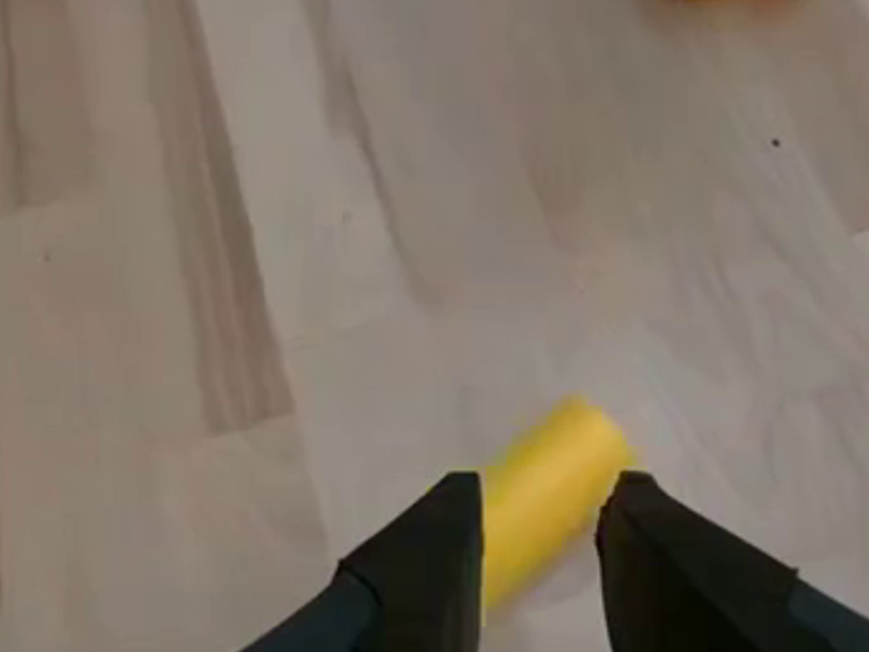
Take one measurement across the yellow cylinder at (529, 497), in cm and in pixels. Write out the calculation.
Real size ≈ 3.0 cm
Opposite edges: (496, 462), (571, 540)
Size in the image = √((571 − 496)² + (540 − 462)²) = 108 px
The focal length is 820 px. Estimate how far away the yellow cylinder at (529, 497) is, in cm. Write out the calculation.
Depth = focal length × real size ÷ size in the image = 820 × 3.0 ÷ 108 = 22.8 cm
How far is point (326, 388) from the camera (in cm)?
25.2
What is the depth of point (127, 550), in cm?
23.5
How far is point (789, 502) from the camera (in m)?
0.236
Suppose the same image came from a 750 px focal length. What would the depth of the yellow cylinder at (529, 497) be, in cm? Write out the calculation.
Depth = focal length × real size ÷ size in the image = 750 × 3.0 ÷ 108 = 20.8 cm
